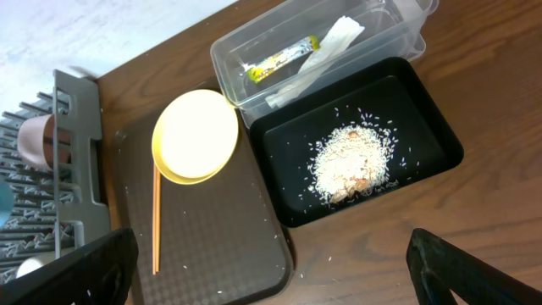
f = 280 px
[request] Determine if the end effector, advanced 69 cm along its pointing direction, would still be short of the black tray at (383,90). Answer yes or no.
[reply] No.
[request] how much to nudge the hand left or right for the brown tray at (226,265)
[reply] Left 7.1 cm.
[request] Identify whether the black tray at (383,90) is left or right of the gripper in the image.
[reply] Right.
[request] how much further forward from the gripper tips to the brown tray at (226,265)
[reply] 26.2 cm.
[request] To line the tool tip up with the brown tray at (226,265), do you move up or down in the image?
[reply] Down.
